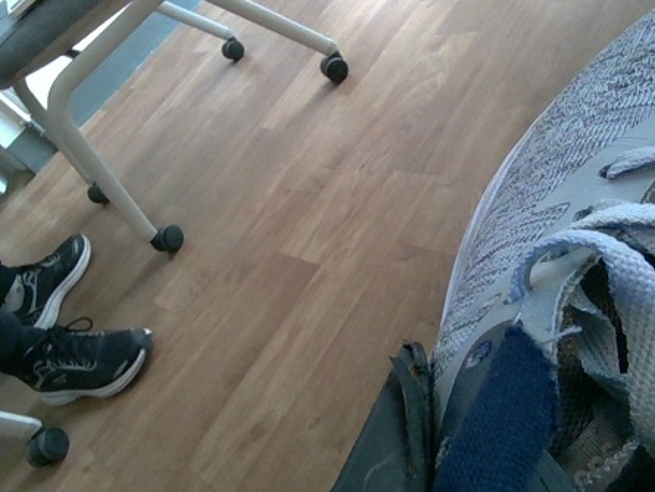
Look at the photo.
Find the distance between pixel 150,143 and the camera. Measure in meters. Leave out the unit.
1.543

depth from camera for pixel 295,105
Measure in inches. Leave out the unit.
49.1

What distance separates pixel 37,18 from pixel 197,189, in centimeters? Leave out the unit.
47.2

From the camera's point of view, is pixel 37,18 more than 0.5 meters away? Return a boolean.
true

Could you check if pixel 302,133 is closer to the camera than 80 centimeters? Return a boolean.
false

